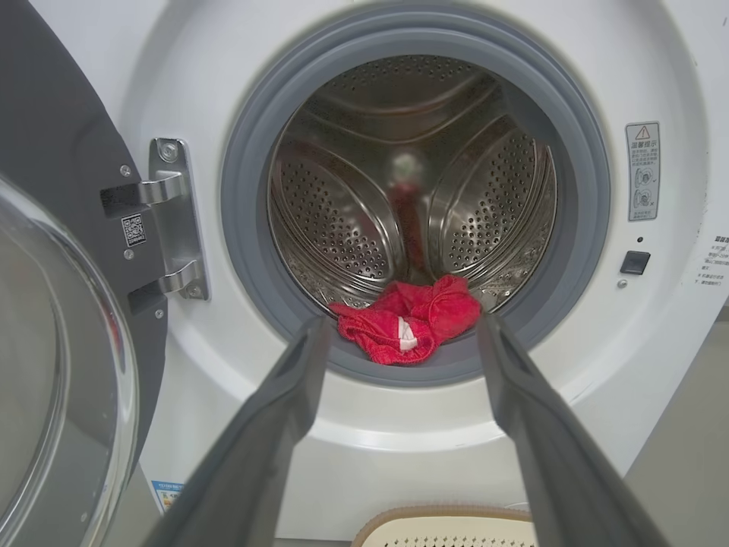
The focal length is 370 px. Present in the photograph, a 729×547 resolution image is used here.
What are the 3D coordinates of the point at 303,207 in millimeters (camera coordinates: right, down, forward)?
(-109, -120, 700)

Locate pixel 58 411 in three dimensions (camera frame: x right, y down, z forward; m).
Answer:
(-0.183, 0.083, 0.229)

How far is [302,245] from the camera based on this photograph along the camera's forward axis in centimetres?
71.7

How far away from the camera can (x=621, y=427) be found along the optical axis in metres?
0.377

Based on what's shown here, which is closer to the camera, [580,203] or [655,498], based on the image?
[580,203]

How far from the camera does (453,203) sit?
2.155ft

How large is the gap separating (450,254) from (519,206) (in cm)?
14.9

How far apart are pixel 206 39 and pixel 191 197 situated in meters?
0.116

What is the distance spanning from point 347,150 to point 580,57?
438 millimetres

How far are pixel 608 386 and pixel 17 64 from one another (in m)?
0.504

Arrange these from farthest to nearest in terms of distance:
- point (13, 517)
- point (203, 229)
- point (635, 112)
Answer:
1. point (203, 229)
2. point (635, 112)
3. point (13, 517)

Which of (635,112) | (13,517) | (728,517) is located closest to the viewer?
(13,517)

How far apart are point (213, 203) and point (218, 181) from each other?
0.019 metres

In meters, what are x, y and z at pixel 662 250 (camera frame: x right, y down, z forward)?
(0.270, -0.022, 0.306)

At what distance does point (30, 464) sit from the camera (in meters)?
0.225

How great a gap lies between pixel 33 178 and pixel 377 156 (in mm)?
509

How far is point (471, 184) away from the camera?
63.9 cm

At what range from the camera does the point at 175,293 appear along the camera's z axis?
1.181ft

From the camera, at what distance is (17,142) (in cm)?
19.5

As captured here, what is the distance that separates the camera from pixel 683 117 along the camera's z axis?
25.8 centimetres

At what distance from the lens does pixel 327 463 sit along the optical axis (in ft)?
1.392

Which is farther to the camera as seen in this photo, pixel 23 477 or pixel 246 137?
pixel 246 137

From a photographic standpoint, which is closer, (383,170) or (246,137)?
(246,137)
